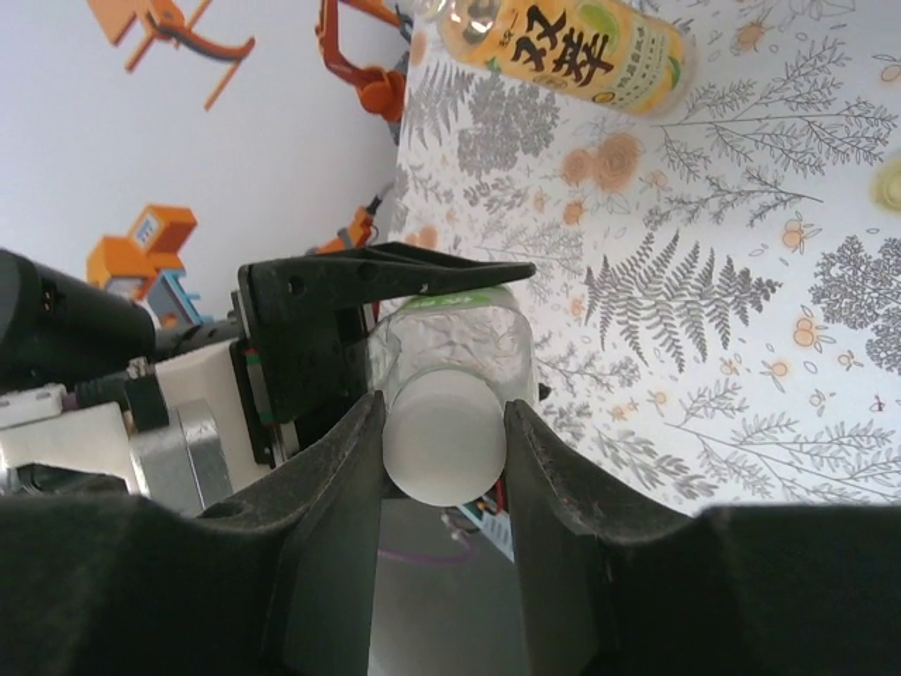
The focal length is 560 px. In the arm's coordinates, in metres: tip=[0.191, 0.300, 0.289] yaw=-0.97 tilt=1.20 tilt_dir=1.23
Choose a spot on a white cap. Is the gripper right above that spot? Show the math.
White cap: pixel (444, 437)
Going straight down, the gripper lands at: (446, 407)
Gap right in the image ≈ 0.005 m
Gap up in the image ≈ -0.006 m
Image right, in the arm's axes = (cos(yaw), sin(yaw)) = (cos(-0.97), sin(-0.97)) = (0.565, -0.825)
Image up, in the arm's axes = (-sin(yaw), cos(yaw)) = (0.825, 0.565)
Move = gap right × image right + gap up × image up = 0.005 × (0.565, -0.825) + (-0.006) × (0.825, 0.565) = (-0.002, -0.008) m
Goal = tip + move = (0.191, 0.300) + (-0.002, -0.008) = (0.189, 0.292) m
Length of the move = √((-0.002)² + (-0.008)²) = 0.008 m
Lined up (within 0.02 m)? 0.008 < 0.02, so yes
